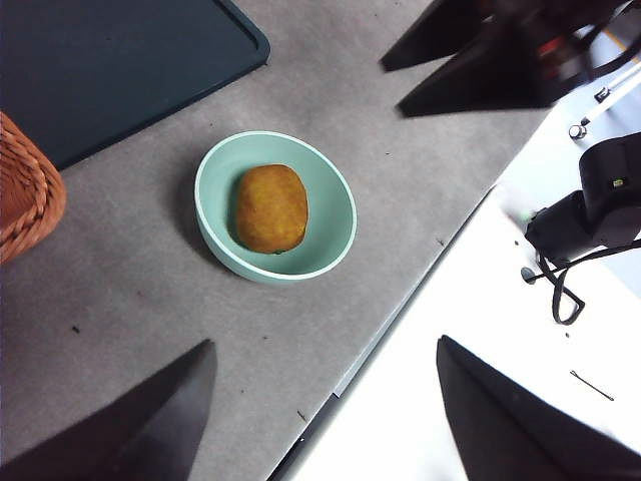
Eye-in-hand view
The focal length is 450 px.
Projected onto the approach axis, the distance from the fingertips to the dark flat plate seen at (110,59) comes to two hundred ninety-six millimetres.
Relative to where the gripper currently aims, the dark flat plate seen at (110,59) lies one hundred seventy-eight millimetres to the left and seventy-nine millimetres up.
